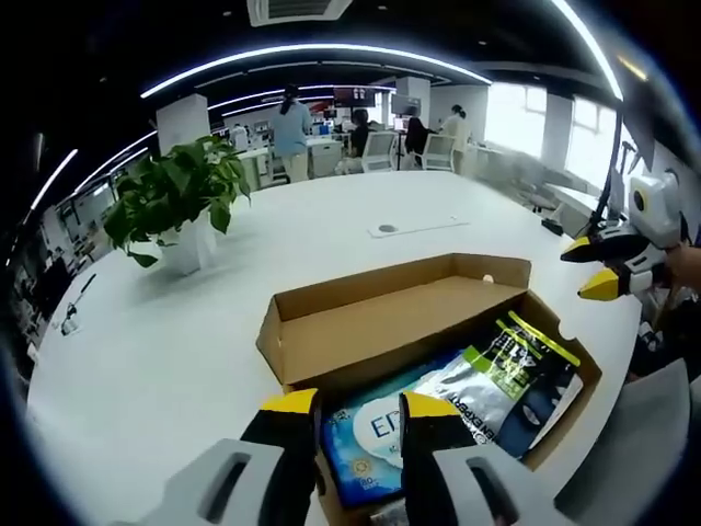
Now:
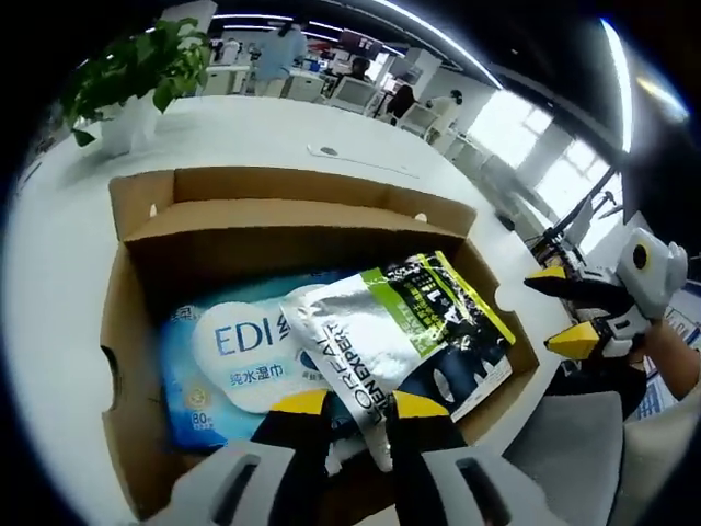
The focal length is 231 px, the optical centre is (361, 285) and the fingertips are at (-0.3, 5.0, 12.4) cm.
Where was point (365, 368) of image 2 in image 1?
[478, 419]
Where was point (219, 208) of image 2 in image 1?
[326, 325]
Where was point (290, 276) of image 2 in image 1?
[411, 369]
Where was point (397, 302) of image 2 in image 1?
[490, 367]
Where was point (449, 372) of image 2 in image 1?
[533, 404]
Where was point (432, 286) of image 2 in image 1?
[511, 344]
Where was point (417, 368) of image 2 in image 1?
[512, 409]
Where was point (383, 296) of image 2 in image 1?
[480, 365]
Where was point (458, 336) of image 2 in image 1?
[536, 376]
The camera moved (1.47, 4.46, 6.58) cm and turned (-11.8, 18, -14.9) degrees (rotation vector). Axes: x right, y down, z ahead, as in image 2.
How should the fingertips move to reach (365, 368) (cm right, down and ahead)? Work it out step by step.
Same point in image 1: (478, 419)
Lens distortion: too large to triangulate
Depth ≈ 12.6 cm
Right of the camera ≈ 0.2 cm
Down from the camera ≈ 4.7 cm
Offset = (right, down, depth) - fingertips = (0.2, 4.7, 12.6) - (-0.3, 5.0, 12.4) = (0.5, -0.3, 0.2) cm
If I closed now, would that point be between the fingertips? yes
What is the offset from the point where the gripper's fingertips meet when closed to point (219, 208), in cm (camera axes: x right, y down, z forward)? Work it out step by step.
Same point in image 1: (326, 325)
Lens distortion: too large to triangulate
Depth ≈ 16.7 cm
Right of the camera ≈ -12.4 cm
Down from the camera ≈ -6.8 cm
Offset = (right, down, depth) - fingertips = (-12.4, -6.8, 16.7) - (-0.3, 5.0, 12.4) = (-12.1, -11.8, 4.3) cm
If I closed now, would that point be between the fingertips? no
